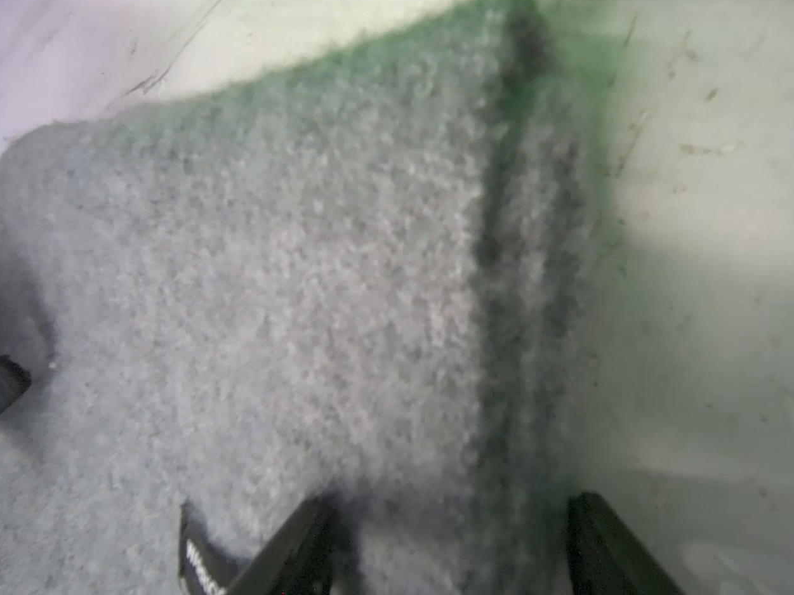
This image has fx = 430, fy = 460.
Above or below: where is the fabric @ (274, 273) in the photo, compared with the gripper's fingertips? Above.
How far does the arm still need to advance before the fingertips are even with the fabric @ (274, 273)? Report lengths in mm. 25 millimeters.
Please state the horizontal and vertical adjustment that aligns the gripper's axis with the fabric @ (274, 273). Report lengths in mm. Left by 40 millimeters, up by 46 millimeters.
